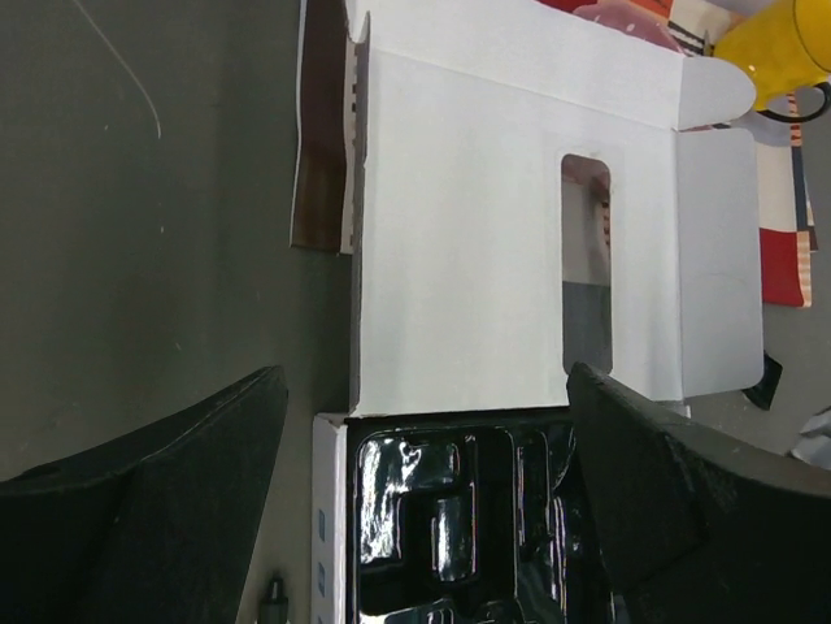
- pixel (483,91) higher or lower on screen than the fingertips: higher
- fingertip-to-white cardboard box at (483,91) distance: 23.0 cm
